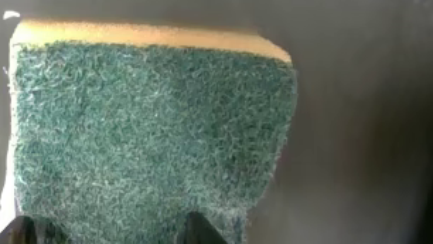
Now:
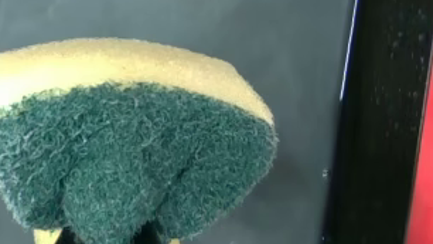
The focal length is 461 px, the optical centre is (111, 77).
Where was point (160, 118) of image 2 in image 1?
moved
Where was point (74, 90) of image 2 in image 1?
moved
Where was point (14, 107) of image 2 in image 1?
moved
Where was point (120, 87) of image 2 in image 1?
moved
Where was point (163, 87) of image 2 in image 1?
moved
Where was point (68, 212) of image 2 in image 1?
moved
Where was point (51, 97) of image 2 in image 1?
moved
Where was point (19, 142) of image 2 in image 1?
moved
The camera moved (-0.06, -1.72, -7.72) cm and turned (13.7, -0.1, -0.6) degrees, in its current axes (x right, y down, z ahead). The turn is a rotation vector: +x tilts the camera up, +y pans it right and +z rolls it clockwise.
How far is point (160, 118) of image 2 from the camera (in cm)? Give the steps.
In image 1: it moved, so can't triangulate
Depth by eye ≈ 8.0 cm
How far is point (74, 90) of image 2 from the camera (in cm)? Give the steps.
In image 1: it moved, so can't triangulate
Depth by eye ≈ 7.7 cm
